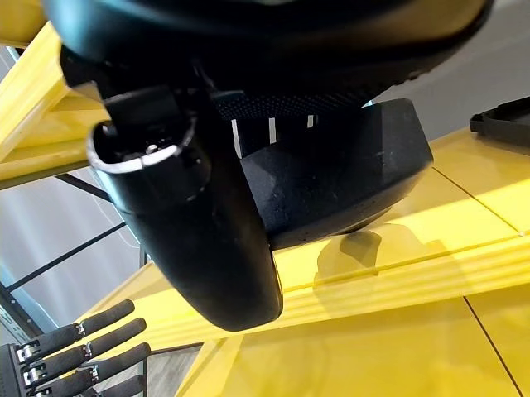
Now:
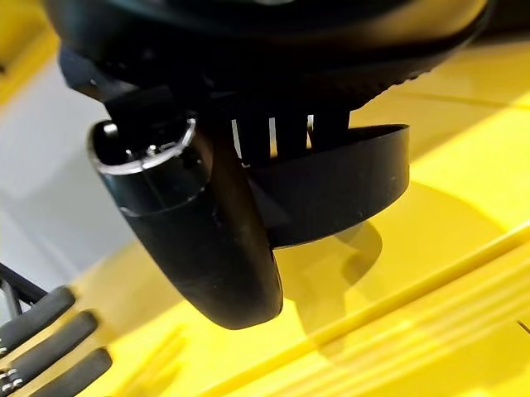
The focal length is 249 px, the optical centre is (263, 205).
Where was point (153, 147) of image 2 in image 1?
on the gripper
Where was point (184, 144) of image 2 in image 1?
on the gripper
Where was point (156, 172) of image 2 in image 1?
on the gripper
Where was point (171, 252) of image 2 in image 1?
on the gripper
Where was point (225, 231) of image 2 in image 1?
on the gripper
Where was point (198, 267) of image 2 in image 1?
on the gripper
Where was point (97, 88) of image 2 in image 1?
on the gripper
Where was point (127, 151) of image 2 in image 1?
on the gripper
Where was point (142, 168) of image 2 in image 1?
on the gripper
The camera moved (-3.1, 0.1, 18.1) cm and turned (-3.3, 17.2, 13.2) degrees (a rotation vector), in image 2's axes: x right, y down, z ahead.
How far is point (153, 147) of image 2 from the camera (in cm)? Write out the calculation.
Same point in image 1: it moves with the camera, so can't triangulate
Depth ≈ 5.5 cm
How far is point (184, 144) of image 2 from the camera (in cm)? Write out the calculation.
Same point in image 1: it moves with the camera, so can't triangulate
Depth ≈ 5.2 cm
